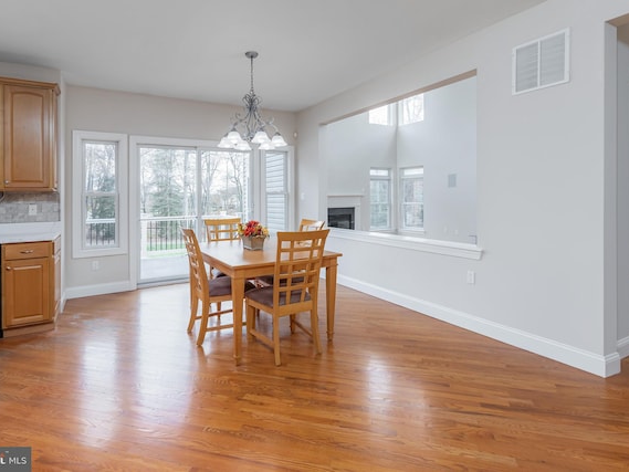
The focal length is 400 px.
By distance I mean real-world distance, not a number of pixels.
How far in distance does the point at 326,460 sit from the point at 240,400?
776mm

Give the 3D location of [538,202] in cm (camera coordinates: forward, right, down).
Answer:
(320, 178, -26)

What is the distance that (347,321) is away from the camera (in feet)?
13.6

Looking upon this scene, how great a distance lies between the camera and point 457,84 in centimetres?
839

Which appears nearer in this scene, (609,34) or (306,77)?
(609,34)

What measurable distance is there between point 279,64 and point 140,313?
3148 millimetres

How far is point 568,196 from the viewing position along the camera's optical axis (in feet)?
9.84

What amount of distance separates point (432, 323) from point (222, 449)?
8.70 feet

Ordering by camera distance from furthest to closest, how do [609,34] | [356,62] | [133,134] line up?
1. [133,134]
2. [356,62]
3. [609,34]

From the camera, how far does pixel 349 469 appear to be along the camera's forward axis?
1.85 m

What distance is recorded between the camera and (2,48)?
3827 mm

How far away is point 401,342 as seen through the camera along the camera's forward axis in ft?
11.6

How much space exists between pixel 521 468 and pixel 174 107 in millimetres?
5692

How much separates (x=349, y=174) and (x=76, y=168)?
5.44 m

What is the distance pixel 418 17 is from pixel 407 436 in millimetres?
3138

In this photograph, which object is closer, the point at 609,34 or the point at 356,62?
the point at 609,34

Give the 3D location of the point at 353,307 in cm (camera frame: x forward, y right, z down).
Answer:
(462, 45, 83)

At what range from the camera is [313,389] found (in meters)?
2.64

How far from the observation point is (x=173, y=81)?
16.2 feet

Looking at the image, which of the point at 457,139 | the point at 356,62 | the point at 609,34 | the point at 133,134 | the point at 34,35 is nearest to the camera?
the point at 609,34

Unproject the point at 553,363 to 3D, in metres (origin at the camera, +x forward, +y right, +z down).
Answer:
(3.07, 1.82, 0.97)

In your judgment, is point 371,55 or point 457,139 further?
point 457,139

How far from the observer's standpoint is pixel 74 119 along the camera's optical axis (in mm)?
5027
